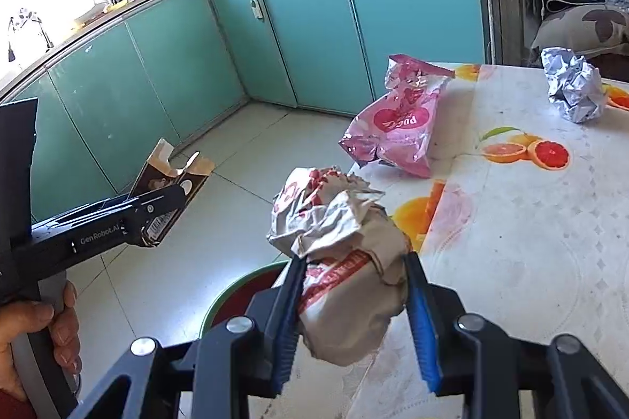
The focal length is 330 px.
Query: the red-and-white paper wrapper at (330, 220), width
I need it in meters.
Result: Roughly 0.037 meters
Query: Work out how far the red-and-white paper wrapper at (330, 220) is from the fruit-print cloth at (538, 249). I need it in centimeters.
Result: Roughly 14.4 centimeters
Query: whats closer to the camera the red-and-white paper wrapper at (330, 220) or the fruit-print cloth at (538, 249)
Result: The red-and-white paper wrapper
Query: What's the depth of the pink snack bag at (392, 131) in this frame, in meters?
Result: Roughly 0.283 meters
